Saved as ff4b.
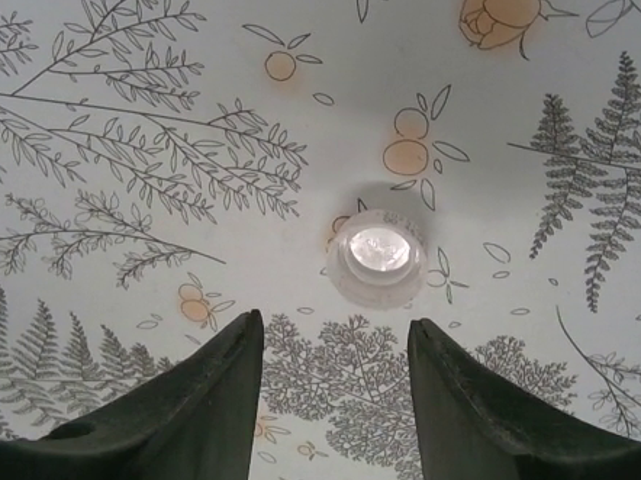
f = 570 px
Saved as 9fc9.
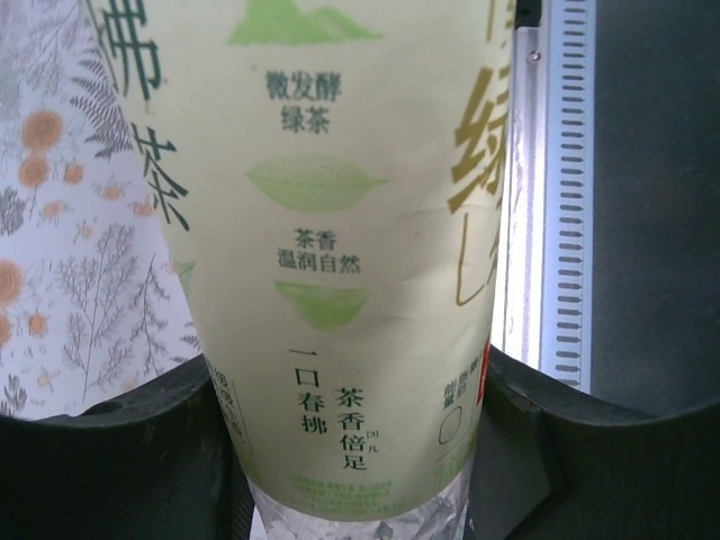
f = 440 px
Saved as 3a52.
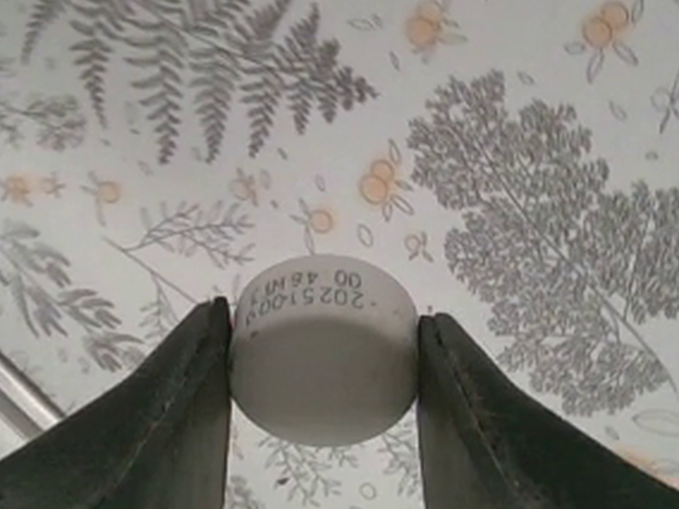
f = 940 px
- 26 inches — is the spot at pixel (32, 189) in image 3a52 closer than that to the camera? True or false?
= true
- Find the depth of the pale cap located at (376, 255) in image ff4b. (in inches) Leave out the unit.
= 7.0
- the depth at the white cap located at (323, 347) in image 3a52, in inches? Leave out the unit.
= 5.5
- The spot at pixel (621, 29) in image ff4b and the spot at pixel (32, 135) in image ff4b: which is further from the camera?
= spot at pixel (32, 135) in image ff4b
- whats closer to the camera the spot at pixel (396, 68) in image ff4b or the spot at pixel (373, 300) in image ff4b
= spot at pixel (396, 68) in image ff4b
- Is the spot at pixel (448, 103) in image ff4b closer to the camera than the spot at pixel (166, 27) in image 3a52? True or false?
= true
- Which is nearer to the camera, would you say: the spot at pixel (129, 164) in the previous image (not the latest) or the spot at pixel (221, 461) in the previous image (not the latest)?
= spot at pixel (221, 461) in the previous image (not the latest)
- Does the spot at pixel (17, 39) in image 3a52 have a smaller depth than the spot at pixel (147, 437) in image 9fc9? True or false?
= false
